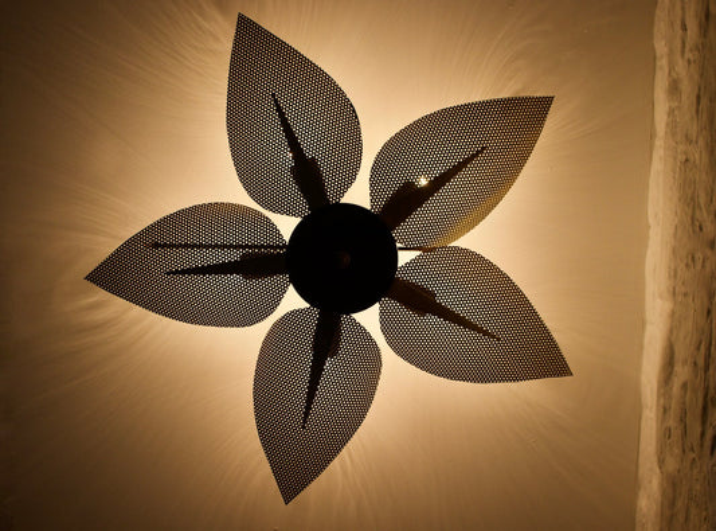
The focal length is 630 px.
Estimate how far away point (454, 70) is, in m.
0.953
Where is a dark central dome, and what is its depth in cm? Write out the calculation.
Location: (341, 258)
Edges: (288, 249), (396, 268)
Size in the image = √((396 - 288)² + (268 - 249)²) = 110 px
Real size ≈ 13.0 cm
Depth = focal length × real size / size in the image = 630 × 13.0 / 110 = 74.5 cm
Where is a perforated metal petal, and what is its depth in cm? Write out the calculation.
Location: (302, 114)
Edges: (241, 15), (308, 211)
Size in the image = √((308 - 241)² + (211 - 15)²) = 207 px
Real size ≈ 25.1 cm
Depth = focal length × real size / size in the image = 630 × 25.1 / 207 = 76.4 cm
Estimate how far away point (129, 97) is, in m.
0.964
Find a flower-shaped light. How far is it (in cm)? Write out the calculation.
Location: (345, 253)
Edges: (112, 253), (523, 293)
Size in the image = √((523 - 112)² + (293 - 253)²) = 413 px
Real size ≈ 51.4 cm
Depth = focal length × real size / size in the image = 630 × 51.4 / 413 = 78.4 cm
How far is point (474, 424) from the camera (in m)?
1.027
